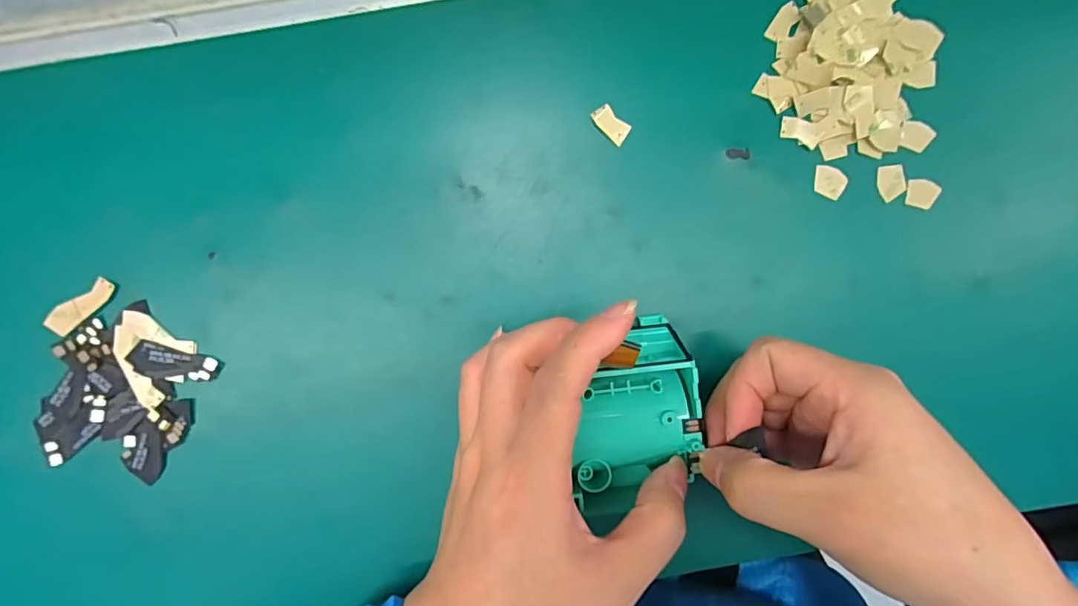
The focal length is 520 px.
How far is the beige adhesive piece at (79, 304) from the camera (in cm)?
24.9
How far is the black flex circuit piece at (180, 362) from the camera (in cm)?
25.2
